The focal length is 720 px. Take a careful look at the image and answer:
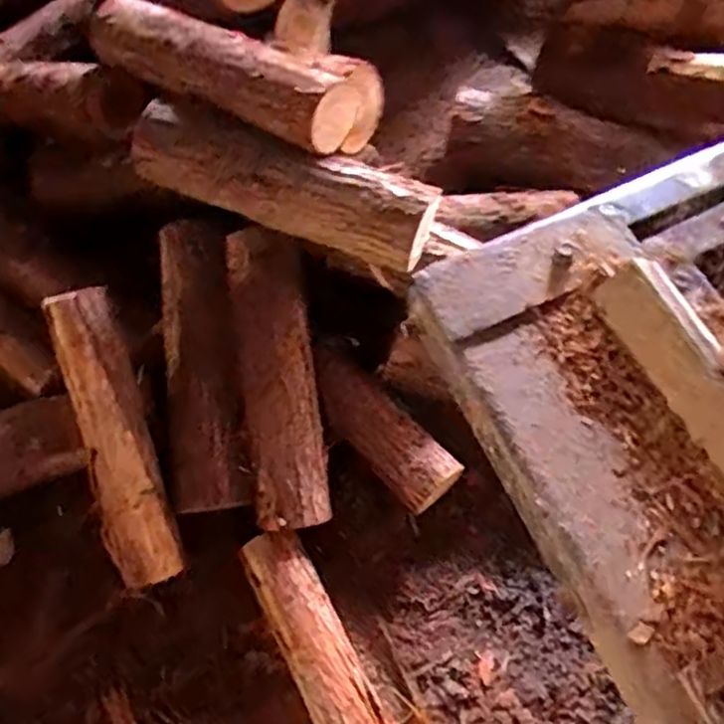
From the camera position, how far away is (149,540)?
1180mm

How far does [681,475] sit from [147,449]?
925 mm

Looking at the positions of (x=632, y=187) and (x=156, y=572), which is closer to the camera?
(x=632, y=187)

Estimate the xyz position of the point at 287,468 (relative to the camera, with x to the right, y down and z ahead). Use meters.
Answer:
(-0.122, 0.176, 1.190)

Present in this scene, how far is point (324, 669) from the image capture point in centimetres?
110.7

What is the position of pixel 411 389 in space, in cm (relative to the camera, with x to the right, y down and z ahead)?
(8.8, 4.9, 129.3)

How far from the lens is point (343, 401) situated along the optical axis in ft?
4.07

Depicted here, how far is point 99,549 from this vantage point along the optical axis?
1.23 meters

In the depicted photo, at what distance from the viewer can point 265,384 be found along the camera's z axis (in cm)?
119.5

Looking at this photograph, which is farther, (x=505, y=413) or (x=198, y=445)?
(x=198, y=445)

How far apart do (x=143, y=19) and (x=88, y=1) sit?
55.4cm

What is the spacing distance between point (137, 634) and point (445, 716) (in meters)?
0.52

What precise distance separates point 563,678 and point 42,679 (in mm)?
841

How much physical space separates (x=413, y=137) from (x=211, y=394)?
778 mm

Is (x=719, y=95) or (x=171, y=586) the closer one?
(x=171, y=586)

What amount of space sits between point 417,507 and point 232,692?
1.409 ft

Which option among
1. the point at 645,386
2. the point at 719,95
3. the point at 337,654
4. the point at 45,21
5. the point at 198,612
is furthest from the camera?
the point at 45,21

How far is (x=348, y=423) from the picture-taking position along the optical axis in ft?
4.01

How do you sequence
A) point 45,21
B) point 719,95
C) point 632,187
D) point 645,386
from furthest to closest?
point 45,21 > point 719,95 > point 632,187 > point 645,386

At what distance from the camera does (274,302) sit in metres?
1.23

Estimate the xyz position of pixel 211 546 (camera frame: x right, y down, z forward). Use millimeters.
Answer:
(-263, 322, 1265)

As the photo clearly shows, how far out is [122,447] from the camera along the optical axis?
1167 mm

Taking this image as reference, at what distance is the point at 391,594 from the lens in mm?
1237
